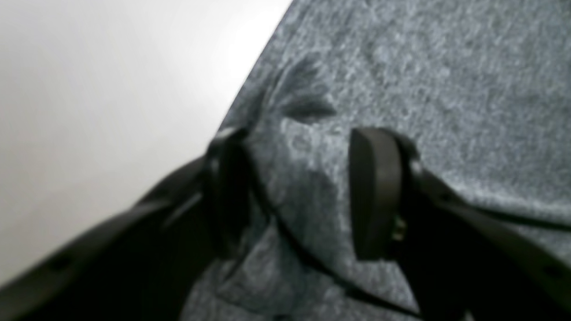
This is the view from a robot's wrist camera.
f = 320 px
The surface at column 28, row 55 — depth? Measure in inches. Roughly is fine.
5
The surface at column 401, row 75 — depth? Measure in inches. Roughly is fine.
7
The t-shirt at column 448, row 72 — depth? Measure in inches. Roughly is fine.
7
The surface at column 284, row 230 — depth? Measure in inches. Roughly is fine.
5
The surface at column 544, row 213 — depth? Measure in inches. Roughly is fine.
7
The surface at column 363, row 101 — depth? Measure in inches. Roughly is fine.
6
